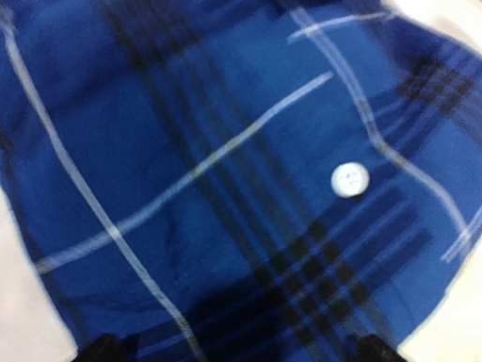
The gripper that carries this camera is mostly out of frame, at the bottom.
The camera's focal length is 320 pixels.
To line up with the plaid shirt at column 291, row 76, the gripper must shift right.
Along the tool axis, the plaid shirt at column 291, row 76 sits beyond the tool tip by 8.6 cm.
